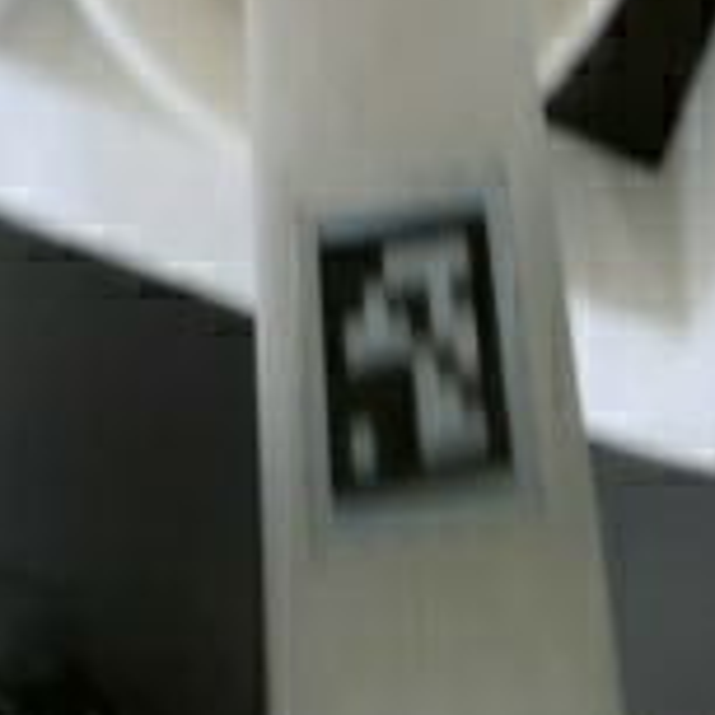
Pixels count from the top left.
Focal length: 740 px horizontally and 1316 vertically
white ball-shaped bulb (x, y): White ball-shaped bulb not visible
black-and-white square tag (x, y): <413, 348>
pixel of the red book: Not in view
